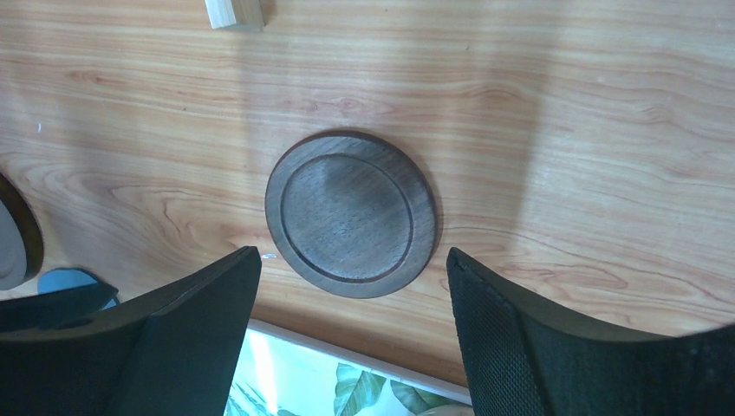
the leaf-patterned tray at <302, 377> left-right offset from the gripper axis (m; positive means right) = -0.034
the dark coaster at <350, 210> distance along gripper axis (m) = 0.037
